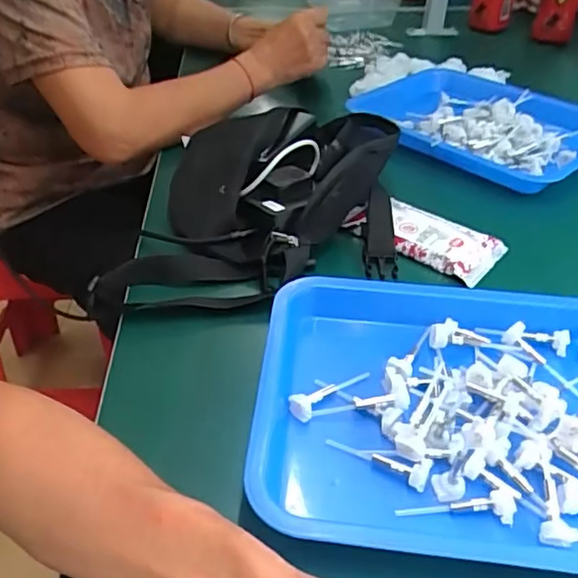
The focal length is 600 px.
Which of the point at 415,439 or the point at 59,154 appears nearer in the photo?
the point at 415,439

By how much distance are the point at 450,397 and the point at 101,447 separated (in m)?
0.226

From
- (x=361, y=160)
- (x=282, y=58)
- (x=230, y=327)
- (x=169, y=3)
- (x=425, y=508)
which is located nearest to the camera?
(x=425, y=508)

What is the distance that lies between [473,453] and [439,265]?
0.213m

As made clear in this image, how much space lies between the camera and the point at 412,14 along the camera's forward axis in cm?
121.8

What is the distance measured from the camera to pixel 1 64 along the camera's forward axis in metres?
0.691

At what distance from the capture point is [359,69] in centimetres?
95.8

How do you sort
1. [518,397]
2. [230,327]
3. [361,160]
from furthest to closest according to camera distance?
[361,160], [230,327], [518,397]

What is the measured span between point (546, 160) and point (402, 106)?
218 mm

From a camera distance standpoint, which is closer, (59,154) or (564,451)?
(564,451)

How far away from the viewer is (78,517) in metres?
0.288

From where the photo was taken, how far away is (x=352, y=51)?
0.996m

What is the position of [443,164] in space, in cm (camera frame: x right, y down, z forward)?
(17.9, -14.4, 70.8)

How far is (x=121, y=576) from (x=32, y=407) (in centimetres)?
11.3

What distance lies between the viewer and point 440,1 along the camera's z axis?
3.538ft

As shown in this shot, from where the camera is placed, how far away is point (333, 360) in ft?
1.601

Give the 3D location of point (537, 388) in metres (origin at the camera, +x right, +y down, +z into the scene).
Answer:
(0.162, 0.065, 0.400)

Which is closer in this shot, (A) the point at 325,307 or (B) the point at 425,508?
(B) the point at 425,508

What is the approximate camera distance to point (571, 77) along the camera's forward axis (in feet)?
3.232

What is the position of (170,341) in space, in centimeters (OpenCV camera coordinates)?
(-9.6, 4.2, 47.3)

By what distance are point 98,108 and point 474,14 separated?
0.792 metres

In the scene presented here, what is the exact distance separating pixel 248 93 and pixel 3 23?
0.969 feet

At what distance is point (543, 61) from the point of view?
0.963 meters
